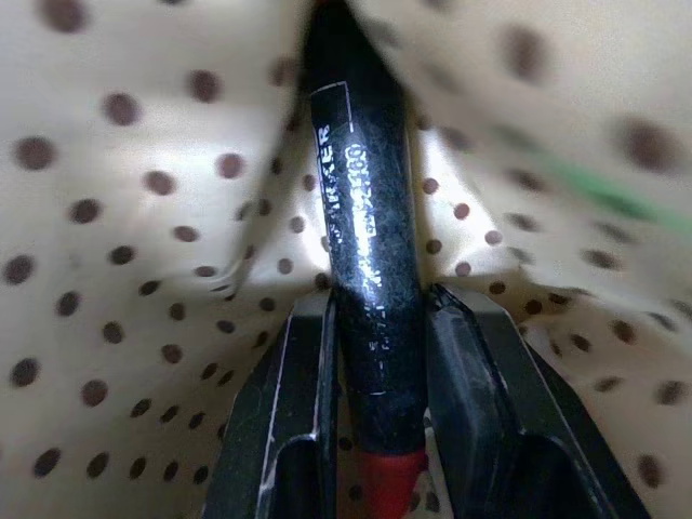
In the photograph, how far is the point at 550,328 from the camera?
9.9 cm

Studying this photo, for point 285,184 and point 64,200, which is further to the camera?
point 285,184

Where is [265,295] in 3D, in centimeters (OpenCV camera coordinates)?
(-1.7, 0.8, 9.8)

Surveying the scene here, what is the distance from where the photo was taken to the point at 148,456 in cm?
8.5

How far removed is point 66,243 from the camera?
0.067m

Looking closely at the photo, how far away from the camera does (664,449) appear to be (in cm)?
7.2

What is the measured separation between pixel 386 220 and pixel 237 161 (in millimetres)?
30

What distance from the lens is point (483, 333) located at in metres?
0.073

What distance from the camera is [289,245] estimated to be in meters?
0.096

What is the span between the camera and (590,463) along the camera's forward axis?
0.056m

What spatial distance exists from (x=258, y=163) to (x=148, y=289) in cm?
3.2

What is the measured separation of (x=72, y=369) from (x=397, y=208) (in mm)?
65

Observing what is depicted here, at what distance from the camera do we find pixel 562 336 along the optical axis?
96 mm

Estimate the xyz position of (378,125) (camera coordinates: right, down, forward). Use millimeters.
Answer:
(7, -25, 78)

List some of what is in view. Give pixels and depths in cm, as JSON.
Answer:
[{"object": "marker", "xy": [367, 270], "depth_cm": 8.4}]

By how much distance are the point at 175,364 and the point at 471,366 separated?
2.35 inches

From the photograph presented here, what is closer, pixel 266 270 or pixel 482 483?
pixel 482 483
